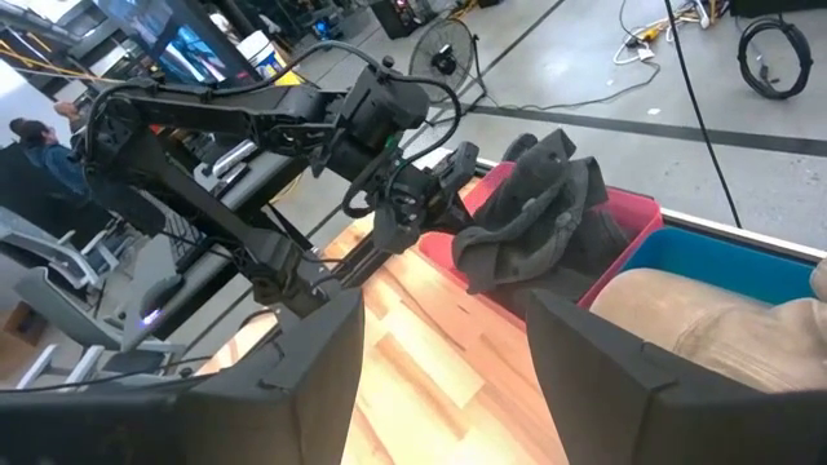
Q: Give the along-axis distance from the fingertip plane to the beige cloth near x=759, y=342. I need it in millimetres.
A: Close to 147 millimetres.
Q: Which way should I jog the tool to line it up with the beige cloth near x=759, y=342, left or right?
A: Should be right.
